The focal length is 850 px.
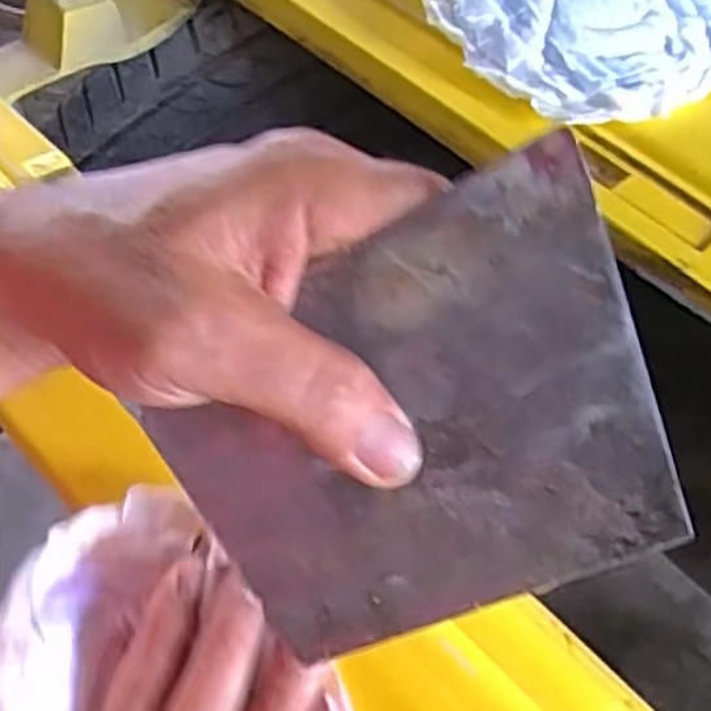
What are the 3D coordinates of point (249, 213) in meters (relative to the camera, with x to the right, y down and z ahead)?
(-0.025, -0.034, 0.204)

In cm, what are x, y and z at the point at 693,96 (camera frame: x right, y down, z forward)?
(20.4, -15.6, 50.0)

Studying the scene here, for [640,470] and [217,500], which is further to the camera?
[217,500]

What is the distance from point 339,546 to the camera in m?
0.231

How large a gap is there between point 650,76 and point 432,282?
13.99 inches

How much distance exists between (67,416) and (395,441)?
191 millimetres

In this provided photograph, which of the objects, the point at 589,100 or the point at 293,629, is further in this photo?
the point at 589,100

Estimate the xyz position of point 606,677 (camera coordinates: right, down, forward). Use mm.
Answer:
(93, 119, 319)

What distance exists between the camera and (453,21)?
0.503 metres

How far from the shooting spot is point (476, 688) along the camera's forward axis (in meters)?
0.299

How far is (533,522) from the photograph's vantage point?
0.209 metres

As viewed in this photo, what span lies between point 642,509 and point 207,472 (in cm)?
11.6

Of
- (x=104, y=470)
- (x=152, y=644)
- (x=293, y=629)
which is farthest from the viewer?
(x=104, y=470)

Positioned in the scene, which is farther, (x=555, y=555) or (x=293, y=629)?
(x=293, y=629)

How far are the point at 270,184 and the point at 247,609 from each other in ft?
0.525

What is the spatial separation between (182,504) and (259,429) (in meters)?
0.111

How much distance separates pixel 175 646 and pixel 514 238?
188mm

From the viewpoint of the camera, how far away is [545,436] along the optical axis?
0.672 feet

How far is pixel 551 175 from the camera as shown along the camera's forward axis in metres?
0.192

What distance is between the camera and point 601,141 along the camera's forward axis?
0.484 metres

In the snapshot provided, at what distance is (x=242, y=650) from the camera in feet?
0.957

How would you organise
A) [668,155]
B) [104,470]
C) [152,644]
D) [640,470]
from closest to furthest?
[640,470]
[152,644]
[104,470]
[668,155]

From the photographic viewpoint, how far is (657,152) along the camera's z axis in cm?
48.3
